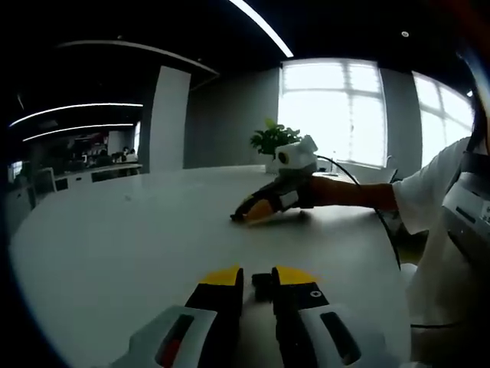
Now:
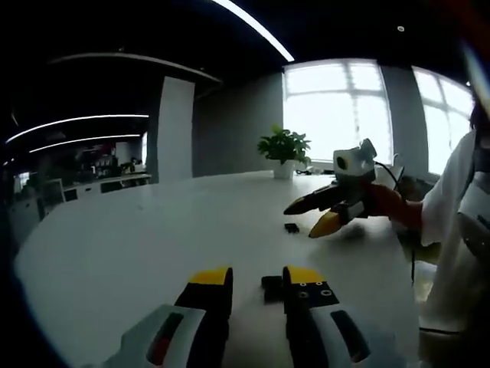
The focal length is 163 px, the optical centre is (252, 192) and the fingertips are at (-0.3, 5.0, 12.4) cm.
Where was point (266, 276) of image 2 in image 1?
[256, 274]
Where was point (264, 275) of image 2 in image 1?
[254, 273]
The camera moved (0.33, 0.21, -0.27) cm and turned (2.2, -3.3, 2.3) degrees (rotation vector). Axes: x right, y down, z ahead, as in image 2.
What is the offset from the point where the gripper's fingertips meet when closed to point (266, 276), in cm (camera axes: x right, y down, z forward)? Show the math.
Match in image 1: (256, 274)
Lens distortion: small
Corrected for the turn = (256, 274) rotated by (-2.2, 3.3, -2.3) degrees = (269, 282)
Shift in y = 282 - 276 = 6 px, too small to triangulate
Estimated depth: about 13.9 cm
Right of the camera: about 1.3 cm
Down from the camera: about 7.9 cm
From the fingertips = (right, down, depth) - fingertips = (1.3, 7.9, 13.9) - (-0.3, 5.0, 12.4) = (1.6, 2.9, 1.5) cm
Would closing now pinch that exact spot? no
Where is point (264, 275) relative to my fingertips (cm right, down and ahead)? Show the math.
Match in image 1: (254, 273)
Lens distortion: small
Corrected for the turn = (254, 273) rotated by (-2.2, 3.3, -2.3) degrees = (267, 281)
Shift in y = 281 - 275 = 6 px, too small to triangulate
Estimated depth: about 15.3 cm
Right of the camera: about 1.2 cm
Down from the camera: about 8.5 cm
From the fingertips = (right, down, depth) - fingertips = (1.2, 8.5, 15.3) - (-0.3, 5.0, 12.4) = (1.5, 3.5, 2.9) cm
Would closing now pinch that exact spot? no
